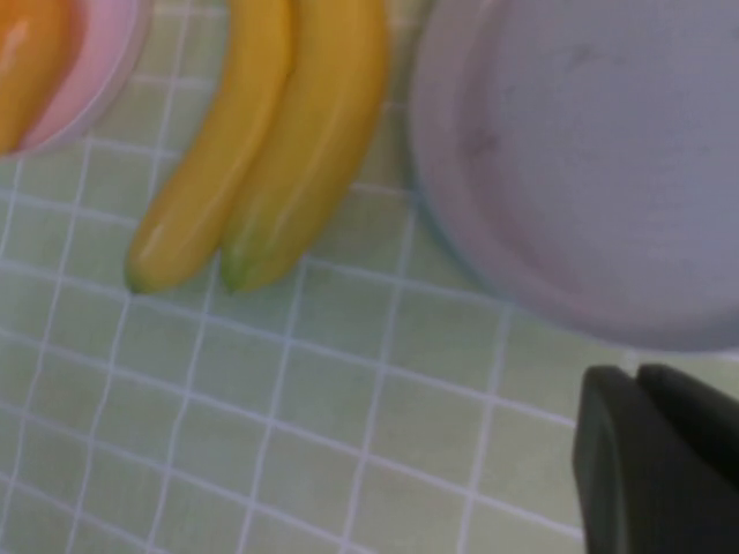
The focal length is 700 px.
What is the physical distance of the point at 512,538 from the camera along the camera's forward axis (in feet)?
0.923

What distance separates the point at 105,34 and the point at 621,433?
36.2cm

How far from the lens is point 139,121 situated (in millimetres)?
364

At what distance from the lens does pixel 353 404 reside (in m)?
0.312

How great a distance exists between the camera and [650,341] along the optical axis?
0.258 meters

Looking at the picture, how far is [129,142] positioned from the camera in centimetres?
36.6

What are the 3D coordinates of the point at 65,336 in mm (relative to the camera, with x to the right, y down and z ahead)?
(-161, 24, 377)

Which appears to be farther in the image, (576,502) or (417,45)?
(417,45)

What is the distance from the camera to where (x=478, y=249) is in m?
0.286

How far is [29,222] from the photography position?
1.277ft

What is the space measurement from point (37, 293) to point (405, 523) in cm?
23.5

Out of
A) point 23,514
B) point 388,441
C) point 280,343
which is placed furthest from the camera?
point 23,514

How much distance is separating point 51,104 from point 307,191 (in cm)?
18.3

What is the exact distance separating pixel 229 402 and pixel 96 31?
0.211 m

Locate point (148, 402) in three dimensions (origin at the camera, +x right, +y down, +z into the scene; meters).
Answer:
(-0.110, 0.056, 0.354)

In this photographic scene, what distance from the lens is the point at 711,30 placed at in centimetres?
26.7

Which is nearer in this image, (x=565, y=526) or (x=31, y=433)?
(x=565, y=526)

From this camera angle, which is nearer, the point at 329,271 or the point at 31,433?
the point at 329,271

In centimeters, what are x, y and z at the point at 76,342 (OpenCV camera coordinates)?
(-15.4, 2.7, 37.4)

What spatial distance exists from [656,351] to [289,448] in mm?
164

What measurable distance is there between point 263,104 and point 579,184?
134mm

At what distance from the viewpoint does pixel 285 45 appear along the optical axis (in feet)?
0.988

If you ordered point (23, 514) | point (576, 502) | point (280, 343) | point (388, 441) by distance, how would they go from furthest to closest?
point (23, 514)
point (280, 343)
point (388, 441)
point (576, 502)
